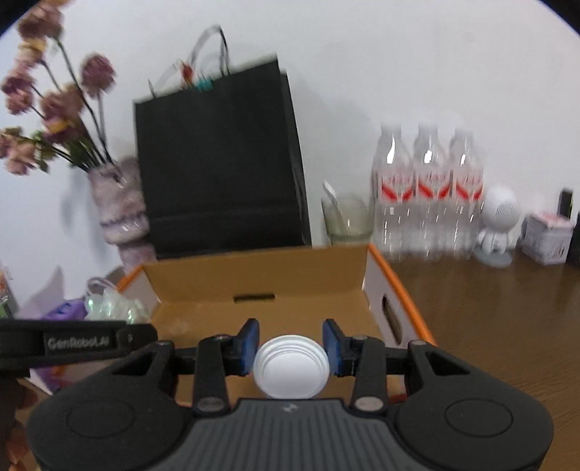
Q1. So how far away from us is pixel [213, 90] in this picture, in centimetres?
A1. 31.1 centimetres

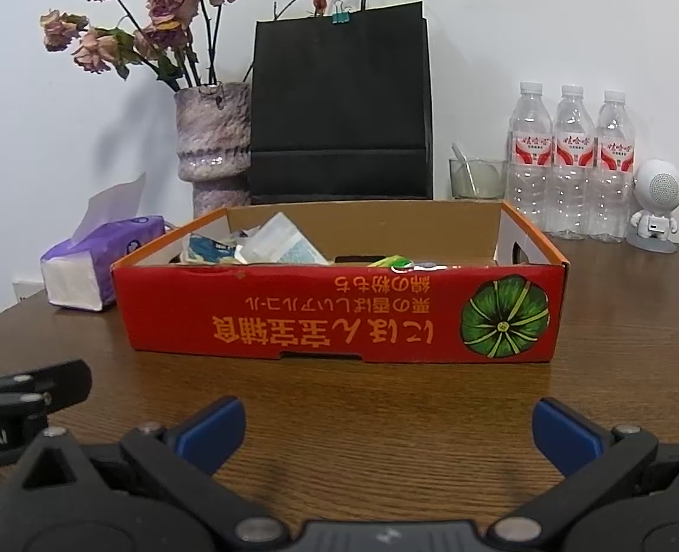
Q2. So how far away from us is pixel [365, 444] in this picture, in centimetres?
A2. 22.0 centimetres

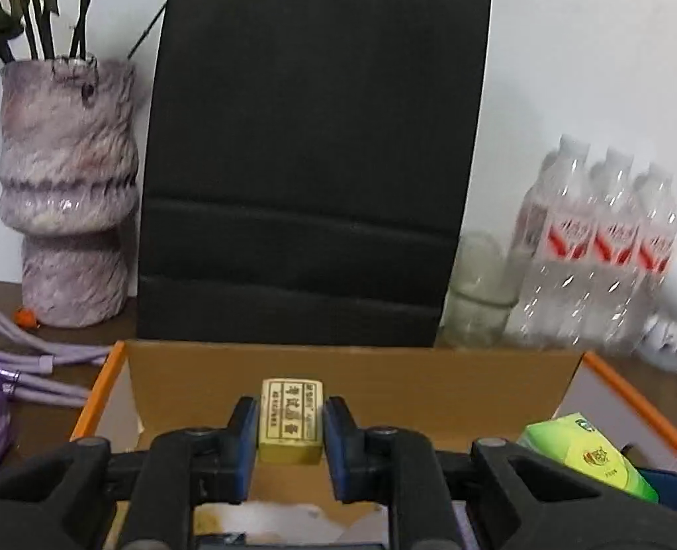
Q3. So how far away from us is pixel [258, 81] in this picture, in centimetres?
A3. 35.3 centimetres

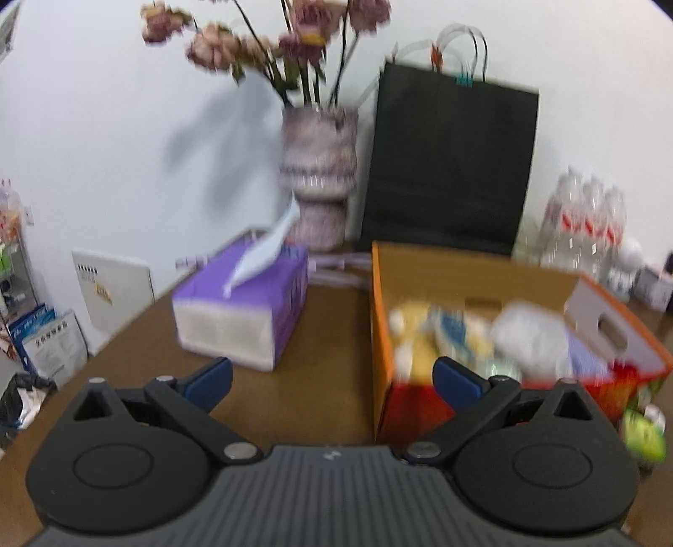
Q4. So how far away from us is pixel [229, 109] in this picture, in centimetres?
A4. 56.2 centimetres

